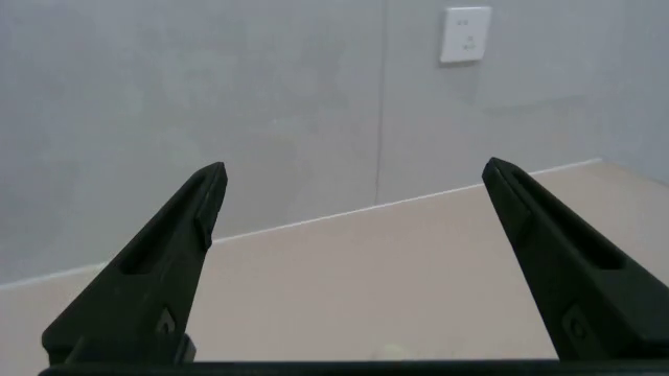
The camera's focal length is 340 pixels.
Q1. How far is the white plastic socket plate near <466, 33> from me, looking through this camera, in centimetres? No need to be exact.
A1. 57

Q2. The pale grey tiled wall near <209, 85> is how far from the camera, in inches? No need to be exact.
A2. 19

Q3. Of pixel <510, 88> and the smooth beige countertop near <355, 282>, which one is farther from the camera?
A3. pixel <510, 88>

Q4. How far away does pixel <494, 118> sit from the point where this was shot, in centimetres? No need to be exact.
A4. 70

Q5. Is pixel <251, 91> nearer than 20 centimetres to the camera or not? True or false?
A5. False.

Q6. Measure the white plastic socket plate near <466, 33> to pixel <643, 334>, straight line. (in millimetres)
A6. 609

